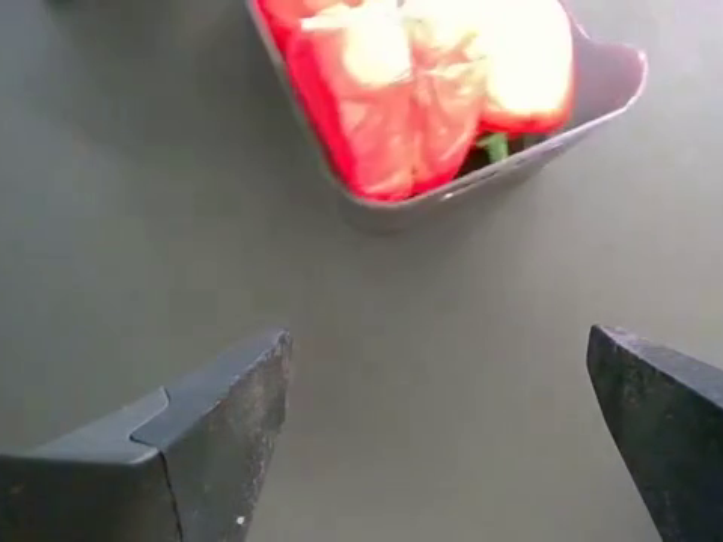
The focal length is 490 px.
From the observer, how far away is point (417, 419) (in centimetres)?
27.3

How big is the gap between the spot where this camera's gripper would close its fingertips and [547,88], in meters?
0.154

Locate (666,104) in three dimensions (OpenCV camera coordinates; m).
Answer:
(0.199, -0.109, 0.300)

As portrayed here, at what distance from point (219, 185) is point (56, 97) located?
0.109 meters

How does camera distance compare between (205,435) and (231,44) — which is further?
(231,44)

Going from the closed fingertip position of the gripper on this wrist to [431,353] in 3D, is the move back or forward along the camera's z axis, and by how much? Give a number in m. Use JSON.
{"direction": "forward", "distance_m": 0.169}

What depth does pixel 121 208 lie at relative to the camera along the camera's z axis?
28.9cm

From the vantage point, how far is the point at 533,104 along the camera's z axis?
0.208m

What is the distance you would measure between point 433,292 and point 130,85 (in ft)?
0.710

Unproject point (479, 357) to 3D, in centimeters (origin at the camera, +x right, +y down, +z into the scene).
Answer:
(6.8, 4.9, 27.3)

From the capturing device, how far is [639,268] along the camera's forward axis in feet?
0.919

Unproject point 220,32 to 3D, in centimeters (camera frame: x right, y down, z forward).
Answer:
(-8.5, -14.5, 30.6)

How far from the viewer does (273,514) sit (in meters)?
0.268

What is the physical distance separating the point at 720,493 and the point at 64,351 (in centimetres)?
30.0

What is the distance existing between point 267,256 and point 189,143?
80 millimetres

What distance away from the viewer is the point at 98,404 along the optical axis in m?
0.274

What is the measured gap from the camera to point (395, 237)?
287 millimetres

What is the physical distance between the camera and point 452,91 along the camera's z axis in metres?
0.190

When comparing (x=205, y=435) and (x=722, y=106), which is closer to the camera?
(x=205, y=435)

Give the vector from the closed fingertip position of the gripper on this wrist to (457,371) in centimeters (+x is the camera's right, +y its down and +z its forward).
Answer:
(3.4, 3.8, 16.6)

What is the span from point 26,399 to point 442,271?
234 mm

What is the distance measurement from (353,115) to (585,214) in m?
0.176

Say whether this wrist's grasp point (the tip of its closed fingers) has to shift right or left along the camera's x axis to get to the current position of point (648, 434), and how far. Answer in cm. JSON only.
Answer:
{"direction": "right", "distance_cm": 3.0}

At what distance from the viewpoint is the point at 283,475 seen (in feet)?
0.891
